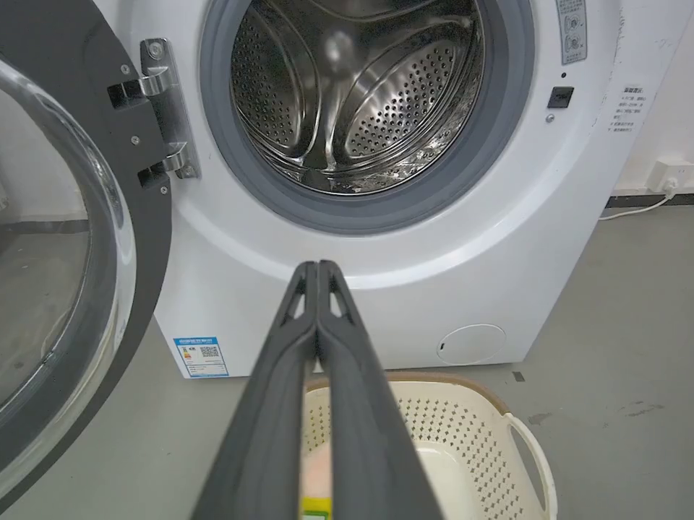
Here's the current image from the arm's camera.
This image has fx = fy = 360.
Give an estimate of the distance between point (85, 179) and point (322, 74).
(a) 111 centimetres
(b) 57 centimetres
b
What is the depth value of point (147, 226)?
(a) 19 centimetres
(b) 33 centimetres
b
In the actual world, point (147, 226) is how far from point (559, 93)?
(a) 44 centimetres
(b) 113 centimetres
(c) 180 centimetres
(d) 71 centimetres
a
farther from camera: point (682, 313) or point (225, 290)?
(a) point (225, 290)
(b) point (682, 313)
b
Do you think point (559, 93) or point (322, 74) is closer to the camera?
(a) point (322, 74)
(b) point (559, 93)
b
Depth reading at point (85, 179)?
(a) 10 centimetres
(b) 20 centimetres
b
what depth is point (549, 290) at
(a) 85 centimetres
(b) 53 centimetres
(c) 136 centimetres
b
